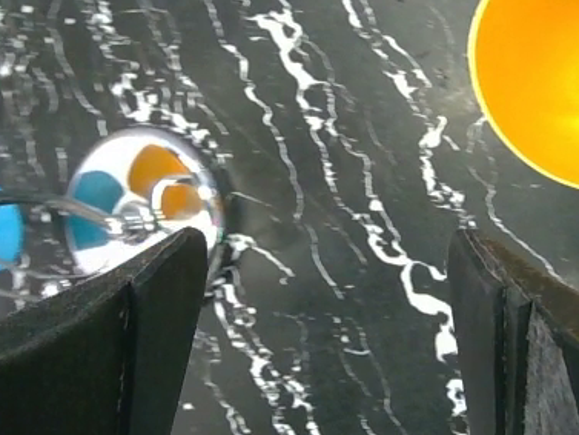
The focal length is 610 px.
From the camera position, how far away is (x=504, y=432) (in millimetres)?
98

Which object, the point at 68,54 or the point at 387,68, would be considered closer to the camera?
the point at 387,68

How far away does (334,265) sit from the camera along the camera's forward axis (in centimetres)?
40.6

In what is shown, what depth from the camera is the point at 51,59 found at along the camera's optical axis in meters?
0.504

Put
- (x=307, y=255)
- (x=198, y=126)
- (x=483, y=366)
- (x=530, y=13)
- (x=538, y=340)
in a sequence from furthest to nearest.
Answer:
(x=198, y=126), (x=307, y=255), (x=530, y=13), (x=483, y=366), (x=538, y=340)

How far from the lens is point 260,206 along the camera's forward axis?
0.427m

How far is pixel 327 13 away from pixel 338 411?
26.5 cm

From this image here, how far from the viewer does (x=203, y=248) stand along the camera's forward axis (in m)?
0.153

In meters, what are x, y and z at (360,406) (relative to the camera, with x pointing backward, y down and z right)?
(-0.409, 0.125, 0.048)

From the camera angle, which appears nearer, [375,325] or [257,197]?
[375,325]

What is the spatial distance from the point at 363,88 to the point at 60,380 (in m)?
0.329

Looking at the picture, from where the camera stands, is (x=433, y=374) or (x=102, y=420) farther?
(x=433, y=374)

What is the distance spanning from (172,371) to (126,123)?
0.378 meters

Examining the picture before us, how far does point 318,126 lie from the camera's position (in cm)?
39.9

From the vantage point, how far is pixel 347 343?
16.05 inches

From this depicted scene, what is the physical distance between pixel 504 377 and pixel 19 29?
0.526m

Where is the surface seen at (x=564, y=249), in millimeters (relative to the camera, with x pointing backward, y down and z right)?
(-335, 19, 158)

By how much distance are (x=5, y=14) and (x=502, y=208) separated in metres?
0.437

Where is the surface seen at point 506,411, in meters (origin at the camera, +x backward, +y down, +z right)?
(-0.097, 0.031, 0.035)

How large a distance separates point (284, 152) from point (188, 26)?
120 millimetres

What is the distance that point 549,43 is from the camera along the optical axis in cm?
22.9

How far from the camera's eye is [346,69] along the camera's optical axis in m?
0.385

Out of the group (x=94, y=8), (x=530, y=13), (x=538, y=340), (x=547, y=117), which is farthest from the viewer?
(x=94, y=8)
